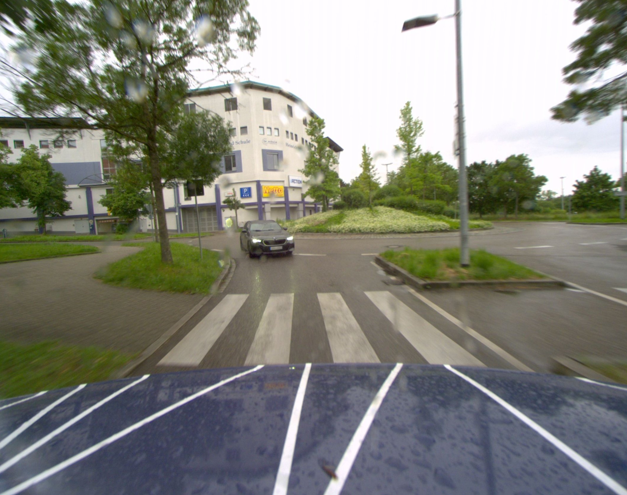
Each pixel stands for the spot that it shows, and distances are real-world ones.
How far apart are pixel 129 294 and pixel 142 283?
42cm

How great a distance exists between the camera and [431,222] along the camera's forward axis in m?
17.7

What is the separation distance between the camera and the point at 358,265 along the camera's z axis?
8.79m

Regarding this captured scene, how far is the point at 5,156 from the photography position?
20.8 meters

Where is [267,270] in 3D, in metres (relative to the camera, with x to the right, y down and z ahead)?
(-1.57, 0.78, 9.35)

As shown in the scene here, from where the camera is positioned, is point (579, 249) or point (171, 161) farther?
point (579, 249)

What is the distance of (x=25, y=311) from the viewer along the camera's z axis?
5.14m

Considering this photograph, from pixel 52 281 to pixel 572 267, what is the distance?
14.1 m

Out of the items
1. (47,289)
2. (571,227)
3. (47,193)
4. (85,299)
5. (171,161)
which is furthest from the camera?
(47,193)

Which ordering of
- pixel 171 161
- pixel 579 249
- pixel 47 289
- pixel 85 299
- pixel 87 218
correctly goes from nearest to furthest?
pixel 85 299, pixel 47 289, pixel 171 161, pixel 579 249, pixel 87 218

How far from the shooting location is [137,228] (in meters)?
38.3

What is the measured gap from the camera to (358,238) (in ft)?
51.9

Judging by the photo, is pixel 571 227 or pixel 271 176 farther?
pixel 271 176

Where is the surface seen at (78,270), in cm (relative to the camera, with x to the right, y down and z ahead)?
(-785, 77, 897)

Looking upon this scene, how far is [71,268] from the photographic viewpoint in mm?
9529

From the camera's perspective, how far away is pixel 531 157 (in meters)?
30.7

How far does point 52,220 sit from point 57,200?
7.72 metres

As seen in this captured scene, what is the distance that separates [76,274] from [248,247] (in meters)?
5.65

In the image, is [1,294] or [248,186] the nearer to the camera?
[1,294]

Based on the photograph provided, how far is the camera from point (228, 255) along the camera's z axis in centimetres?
1331

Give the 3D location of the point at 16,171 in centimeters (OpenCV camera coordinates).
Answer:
(-2406, -617, 2113)

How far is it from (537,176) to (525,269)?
107 feet

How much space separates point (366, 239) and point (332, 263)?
6.00m
